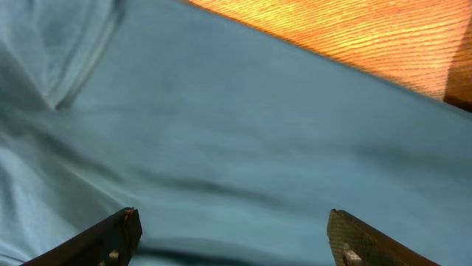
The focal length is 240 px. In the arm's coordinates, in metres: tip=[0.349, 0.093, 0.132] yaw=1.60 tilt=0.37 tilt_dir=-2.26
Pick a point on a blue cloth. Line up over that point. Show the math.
Blue cloth: at (222, 131)
Spot straight below the gripper: (276, 142)
Gap right in the picture: about -0.054 m
Gap up in the picture: about 0.007 m
Picture right, in the arm's axes = (cos(yaw), sin(yaw)) = (cos(1.60), sin(1.60)) = (-0.029, 1.000)
Picture up, in the arm's axes = (-sin(yaw), cos(yaw)) = (-1.000, -0.029)
Move = gap right * picture right + gap up * picture up = -0.054 * (-0.029, 1.000) + 0.007 * (-1.000, -0.029) = (-0.005, -0.054) m
Target = tip + move = (0.349, 0.093) + (-0.005, -0.054) = (0.344, 0.039) m
Length of the move = sqrt((-0.005)^2 + (-0.054)^2) = 0.054 m
Lined up before the move (within 0.02 m)? 0.054 >= 0.02, so no
